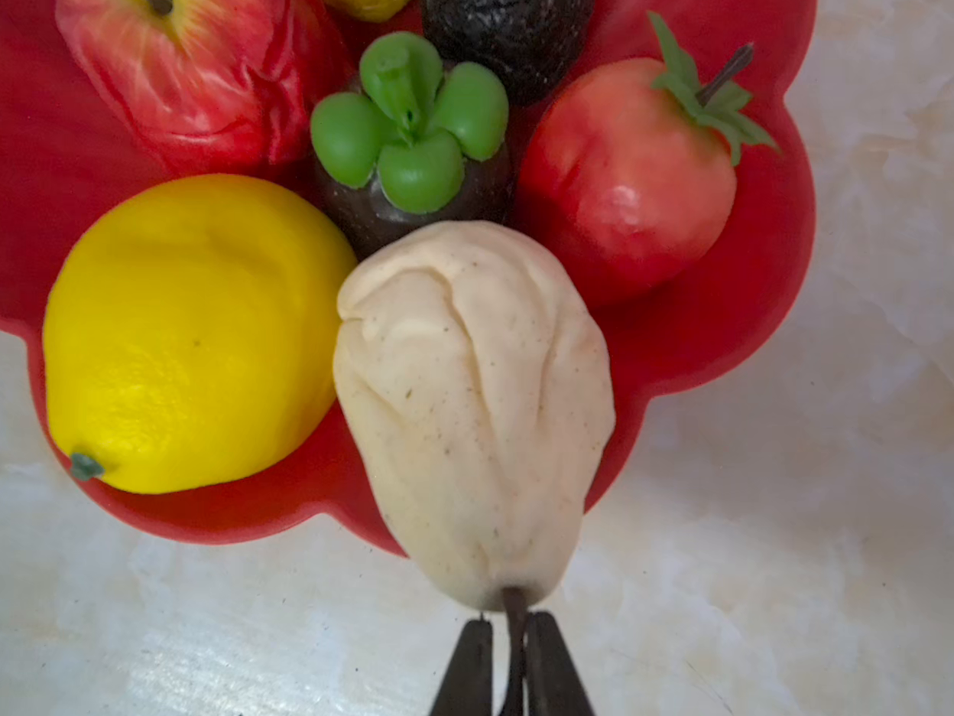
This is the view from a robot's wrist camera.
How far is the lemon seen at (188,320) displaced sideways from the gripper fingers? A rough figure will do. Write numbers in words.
sixty-eight millimetres to the left
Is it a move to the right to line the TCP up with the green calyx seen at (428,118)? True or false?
false
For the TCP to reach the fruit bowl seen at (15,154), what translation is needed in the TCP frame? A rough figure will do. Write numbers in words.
one hundred forty-four millimetres to the left; seventy millimetres up; ninety-three millimetres forward
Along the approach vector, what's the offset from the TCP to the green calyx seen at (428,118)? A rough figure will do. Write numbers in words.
seventy-eight millimetres
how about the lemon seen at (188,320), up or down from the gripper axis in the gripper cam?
up
